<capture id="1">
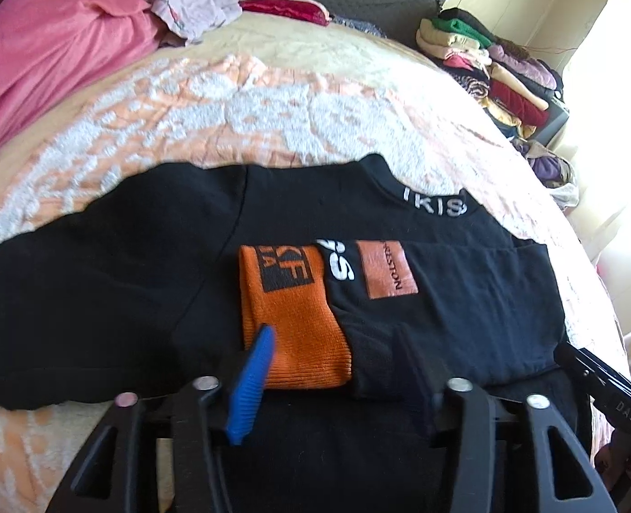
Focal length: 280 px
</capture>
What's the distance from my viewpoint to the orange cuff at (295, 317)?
5.9in.
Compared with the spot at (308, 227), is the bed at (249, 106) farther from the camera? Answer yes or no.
Yes.
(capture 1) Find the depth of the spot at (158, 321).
4.8in.
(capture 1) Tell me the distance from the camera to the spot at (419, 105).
20.7in.
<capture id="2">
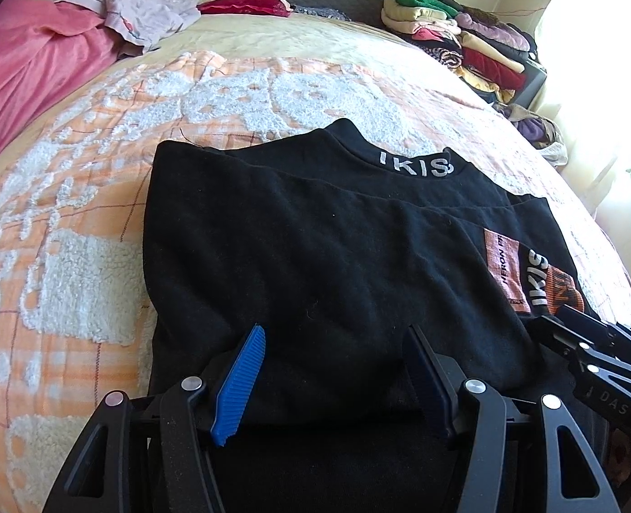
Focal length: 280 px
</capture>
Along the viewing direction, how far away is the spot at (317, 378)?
4.2in.
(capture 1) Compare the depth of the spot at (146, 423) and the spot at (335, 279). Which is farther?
The spot at (335, 279).
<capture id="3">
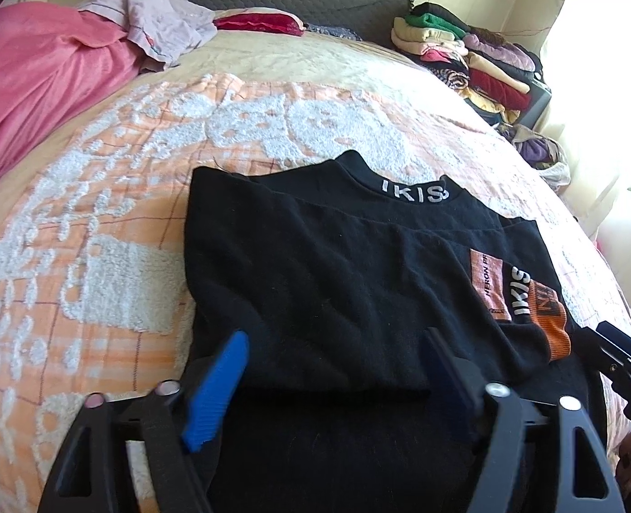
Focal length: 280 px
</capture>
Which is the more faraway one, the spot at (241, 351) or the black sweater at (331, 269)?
The black sweater at (331, 269).
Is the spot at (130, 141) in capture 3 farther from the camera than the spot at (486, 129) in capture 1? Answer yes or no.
No.
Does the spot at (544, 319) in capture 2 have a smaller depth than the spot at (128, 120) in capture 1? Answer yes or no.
Yes.
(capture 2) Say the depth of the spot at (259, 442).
3.6in.
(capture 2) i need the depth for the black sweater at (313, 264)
5.2in.
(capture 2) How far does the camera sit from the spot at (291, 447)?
3.7in.
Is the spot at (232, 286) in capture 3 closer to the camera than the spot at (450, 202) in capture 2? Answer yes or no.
Yes.
